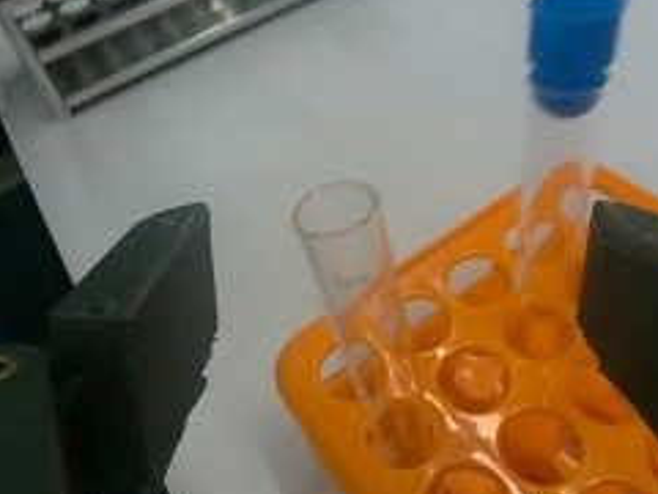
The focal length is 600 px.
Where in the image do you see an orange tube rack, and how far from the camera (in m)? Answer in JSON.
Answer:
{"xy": [486, 374], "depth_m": 0.152}

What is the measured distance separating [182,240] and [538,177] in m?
0.075

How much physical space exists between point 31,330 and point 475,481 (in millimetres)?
287

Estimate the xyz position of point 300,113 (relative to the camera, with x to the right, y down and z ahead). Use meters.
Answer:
(-0.015, -0.071, 0.318)

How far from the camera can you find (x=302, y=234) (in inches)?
3.89

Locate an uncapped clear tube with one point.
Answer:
(357, 303)

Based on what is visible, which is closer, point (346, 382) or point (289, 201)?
point (346, 382)

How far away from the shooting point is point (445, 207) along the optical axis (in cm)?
25.5

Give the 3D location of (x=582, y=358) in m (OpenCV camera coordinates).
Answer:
(0.063, 0.028, 0.145)

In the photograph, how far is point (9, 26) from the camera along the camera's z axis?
31.3cm

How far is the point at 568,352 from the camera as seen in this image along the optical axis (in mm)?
147

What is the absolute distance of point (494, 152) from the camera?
273 millimetres

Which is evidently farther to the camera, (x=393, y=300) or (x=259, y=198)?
(x=259, y=198)

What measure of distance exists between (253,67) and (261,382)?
0.212 meters

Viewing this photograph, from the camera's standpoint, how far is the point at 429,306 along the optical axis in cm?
17.1

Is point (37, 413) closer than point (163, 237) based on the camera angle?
Yes

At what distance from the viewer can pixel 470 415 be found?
0.142 m

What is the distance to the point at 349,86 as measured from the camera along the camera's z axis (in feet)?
1.072
